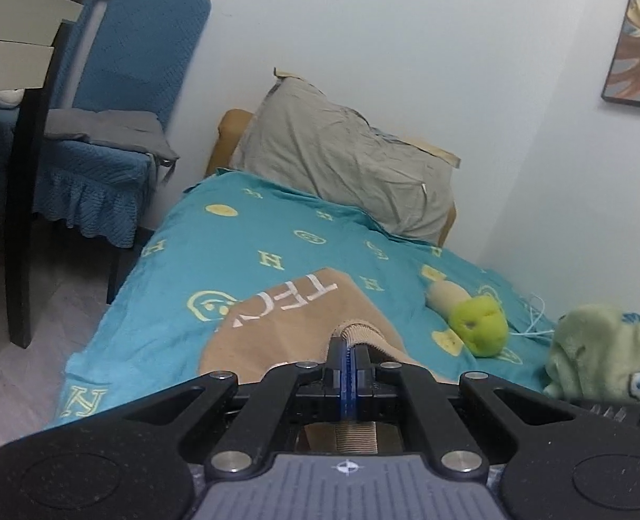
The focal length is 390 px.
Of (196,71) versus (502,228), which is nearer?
(196,71)

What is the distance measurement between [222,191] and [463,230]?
3.180ft

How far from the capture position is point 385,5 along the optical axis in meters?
1.119

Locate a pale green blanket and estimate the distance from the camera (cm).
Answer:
[629, 354], 43.4 cm

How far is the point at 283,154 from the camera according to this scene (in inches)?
41.45

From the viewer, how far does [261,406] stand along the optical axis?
8.3 centimetres

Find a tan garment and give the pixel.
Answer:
(286, 317)

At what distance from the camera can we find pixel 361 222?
3.686 feet

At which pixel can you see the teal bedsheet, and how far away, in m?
(248,248), 0.677 m

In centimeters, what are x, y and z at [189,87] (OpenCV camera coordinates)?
(-44.0, -56.5, 116.2)

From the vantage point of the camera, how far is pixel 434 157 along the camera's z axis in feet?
4.034

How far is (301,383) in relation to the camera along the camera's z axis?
0.104 m

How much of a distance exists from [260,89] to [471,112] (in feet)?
2.490

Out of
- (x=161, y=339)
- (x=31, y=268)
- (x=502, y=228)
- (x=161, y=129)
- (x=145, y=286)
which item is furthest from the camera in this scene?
(x=502, y=228)

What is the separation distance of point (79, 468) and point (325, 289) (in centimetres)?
35.7

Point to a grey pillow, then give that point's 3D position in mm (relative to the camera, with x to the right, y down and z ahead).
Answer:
[344,165], at (68, -265, 1086)

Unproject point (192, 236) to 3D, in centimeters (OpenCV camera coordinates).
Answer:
(-21.9, -3.9, 64.9)

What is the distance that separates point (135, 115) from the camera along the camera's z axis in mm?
1082

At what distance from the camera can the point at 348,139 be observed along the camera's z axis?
110.1 cm

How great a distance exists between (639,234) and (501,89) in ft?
2.478

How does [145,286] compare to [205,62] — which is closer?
[145,286]

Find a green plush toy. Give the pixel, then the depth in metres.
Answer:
(478, 325), 0.649 metres
